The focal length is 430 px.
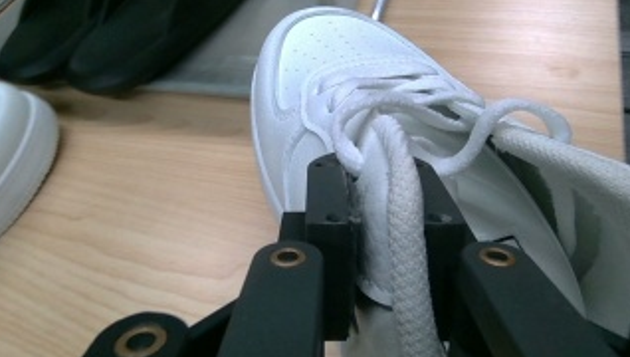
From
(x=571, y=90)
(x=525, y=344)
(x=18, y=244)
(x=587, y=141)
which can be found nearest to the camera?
(x=525, y=344)

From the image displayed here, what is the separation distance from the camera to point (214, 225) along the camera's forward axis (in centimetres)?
28.0

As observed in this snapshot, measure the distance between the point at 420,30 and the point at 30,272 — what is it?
1.087 feet

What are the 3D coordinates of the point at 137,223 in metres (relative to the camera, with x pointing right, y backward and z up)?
(-0.119, -0.295, -0.030)

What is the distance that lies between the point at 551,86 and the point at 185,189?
26.0cm

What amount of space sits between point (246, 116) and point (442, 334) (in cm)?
27.1

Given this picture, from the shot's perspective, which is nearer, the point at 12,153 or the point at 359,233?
the point at 359,233

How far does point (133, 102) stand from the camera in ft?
1.211

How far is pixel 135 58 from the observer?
344mm

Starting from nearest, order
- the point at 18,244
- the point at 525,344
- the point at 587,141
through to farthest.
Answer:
the point at 525,344
the point at 587,141
the point at 18,244

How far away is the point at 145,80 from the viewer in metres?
0.354

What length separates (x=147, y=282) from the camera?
0.267 m

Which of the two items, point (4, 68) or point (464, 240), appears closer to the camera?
point (464, 240)

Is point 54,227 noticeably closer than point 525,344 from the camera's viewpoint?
No

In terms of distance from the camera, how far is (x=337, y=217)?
0.268ft

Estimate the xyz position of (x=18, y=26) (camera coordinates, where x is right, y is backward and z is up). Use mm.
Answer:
(-277, -408, 142)

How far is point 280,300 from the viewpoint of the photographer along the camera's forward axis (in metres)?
0.063

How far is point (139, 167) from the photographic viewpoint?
324 millimetres

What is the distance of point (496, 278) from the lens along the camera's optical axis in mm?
65

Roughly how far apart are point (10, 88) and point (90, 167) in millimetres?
83

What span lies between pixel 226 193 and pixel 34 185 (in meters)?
0.154

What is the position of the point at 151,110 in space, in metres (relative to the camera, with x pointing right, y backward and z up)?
(-0.134, -0.358, 0.057)

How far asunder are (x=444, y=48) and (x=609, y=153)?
138 millimetres
